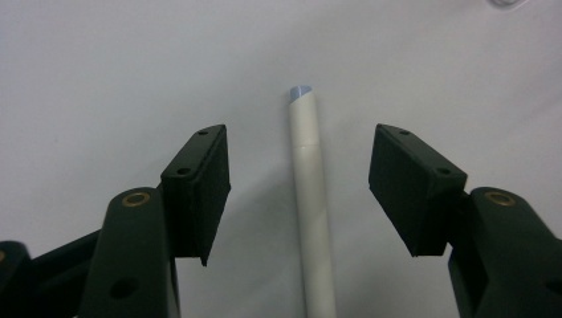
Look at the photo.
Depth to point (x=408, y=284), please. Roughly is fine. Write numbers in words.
one hundred thirty-three millimetres
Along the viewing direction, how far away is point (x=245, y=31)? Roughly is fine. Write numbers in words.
one hundred fifty millimetres
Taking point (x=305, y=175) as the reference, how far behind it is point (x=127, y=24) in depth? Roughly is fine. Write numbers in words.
twenty-four millimetres
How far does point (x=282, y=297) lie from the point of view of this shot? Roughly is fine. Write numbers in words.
one hundred thirty-four millimetres
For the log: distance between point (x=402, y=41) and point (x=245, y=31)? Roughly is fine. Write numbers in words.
eighty-one millimetres
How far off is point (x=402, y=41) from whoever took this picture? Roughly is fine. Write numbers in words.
one hundred forty-five millimetres
